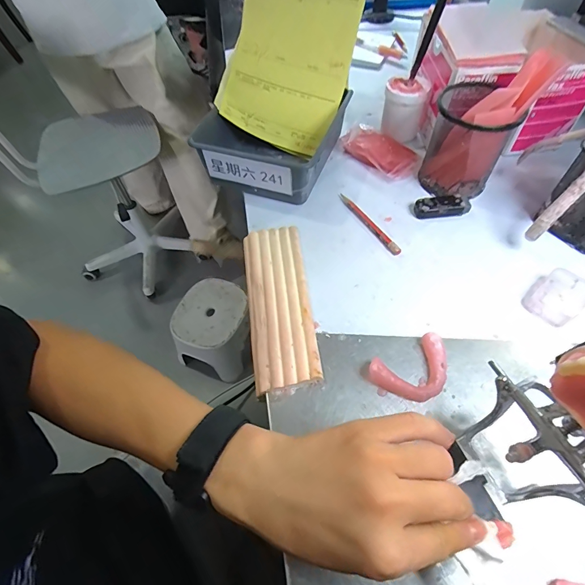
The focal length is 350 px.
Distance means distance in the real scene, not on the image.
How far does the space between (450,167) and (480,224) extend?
8.0cm

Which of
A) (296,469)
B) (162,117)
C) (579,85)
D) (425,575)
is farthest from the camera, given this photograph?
(162,117)

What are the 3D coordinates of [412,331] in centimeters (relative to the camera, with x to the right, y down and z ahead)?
(11.5, 3.9, 33.8)

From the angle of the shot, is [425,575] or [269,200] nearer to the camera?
[425,575]

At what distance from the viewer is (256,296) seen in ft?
1.20

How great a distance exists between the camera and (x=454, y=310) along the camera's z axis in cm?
35.2

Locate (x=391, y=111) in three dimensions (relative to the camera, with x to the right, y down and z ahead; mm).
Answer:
(129, -235, 474)

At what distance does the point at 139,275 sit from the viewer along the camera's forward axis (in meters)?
1.48

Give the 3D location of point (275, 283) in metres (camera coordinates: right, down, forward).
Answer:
(-0.019, -0.008, 0.368)

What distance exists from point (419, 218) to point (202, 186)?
104.0 centimetres

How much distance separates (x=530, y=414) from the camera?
0.23 metres

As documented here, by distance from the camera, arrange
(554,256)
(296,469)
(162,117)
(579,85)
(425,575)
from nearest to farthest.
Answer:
(296,469) → (425,575) → (554,256) → (579,85) → (162,117)

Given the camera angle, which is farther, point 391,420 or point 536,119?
point 536,119

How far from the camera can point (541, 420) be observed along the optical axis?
0.734 ft

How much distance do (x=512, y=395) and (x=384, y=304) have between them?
14.7cm

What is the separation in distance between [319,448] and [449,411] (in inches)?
5.76

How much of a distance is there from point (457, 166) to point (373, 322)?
22.7 centimetres

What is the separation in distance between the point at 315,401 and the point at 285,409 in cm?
2.7

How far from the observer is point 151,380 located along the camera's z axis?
25.6 centimetres

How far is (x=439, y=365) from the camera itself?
0.31 m

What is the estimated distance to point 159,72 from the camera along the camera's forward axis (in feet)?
3.38

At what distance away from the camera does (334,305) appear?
1.175 feet

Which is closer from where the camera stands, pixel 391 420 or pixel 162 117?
pixel 391 420
